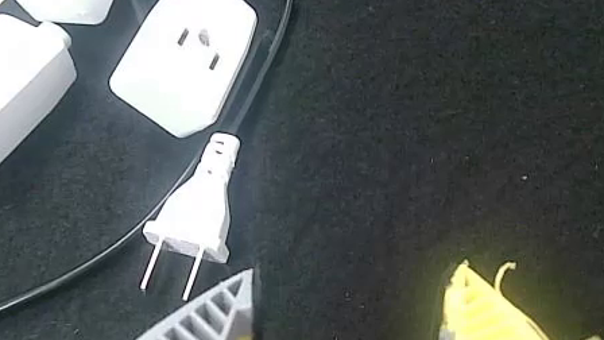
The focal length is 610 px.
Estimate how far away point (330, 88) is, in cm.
21.1
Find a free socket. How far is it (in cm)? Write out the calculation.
Location: (185, 50)
Edge pixels: (144, 18), (237, 74)
Size in the image = sqrt((237 - 144)**2 + (74 - 18)**2) = 109 px
Physical size ~ 3.2 cm
Depth = focal length * physical size / size in the image = 610 * 3.2 / 109 = 17.9 cm
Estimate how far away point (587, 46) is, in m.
0.219
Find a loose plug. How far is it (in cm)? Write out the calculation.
Location: (190, 230)
Edge pixels: (159, 212), (229, 219)
Size in the image = sqrt((229 - 159)**2 + (219 - 212)**2) = 70 px
Physical size ~ 2.0 cm
Depth = focal length * physical size / size in the image = 610 * 2.0 / 70 = 17.4 cm
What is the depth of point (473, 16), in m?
0.225
